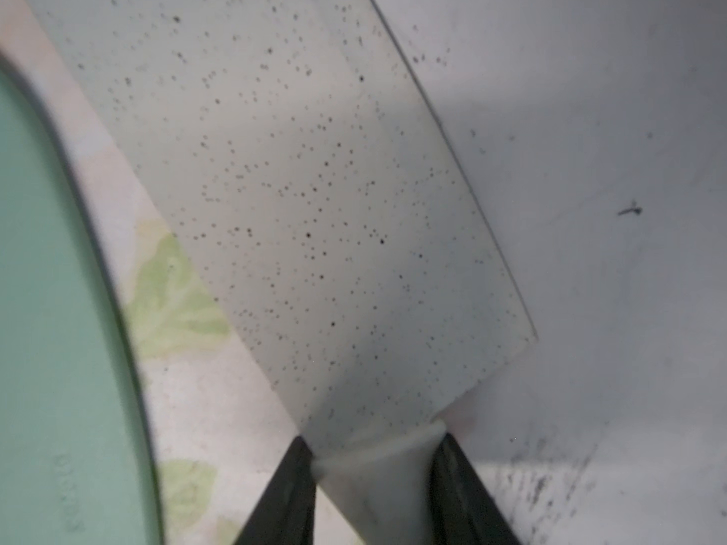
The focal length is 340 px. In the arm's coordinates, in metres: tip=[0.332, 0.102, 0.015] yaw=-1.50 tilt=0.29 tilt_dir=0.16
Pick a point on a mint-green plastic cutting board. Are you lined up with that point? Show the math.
Mint-green plastic cutting board: pixel (14, 454)
Where the gripper would land: (377, 445)
Offset right in the image ≈ -0.106 m
Offset up in the image ≈ -0.006 m
Image right, in the arm's axes = (cos(yaw), sin(yaw)) = (cos(-1.50), sin(-1.50)) = (0.071, -0.997)
Image up, in the arm's axes = (-sin(yaw), cos(yaw)) = (0.997, 0.071)
Move = offset right × image right + offset up × image up = -0.106 × (0.071, -0.997) + (-0.006) × (0.997, 0.071) = (-0.014, 0.105) m
Target = tip + move = (0.332, 0.102) + (-0.014, 0.105) = (0.318, 0.207) m
Length of the move = √((-0.014)² + 0.105²) = 0.106 m
Lined up (within 0.02 m)? 0.106 ≥ 0.02, so no
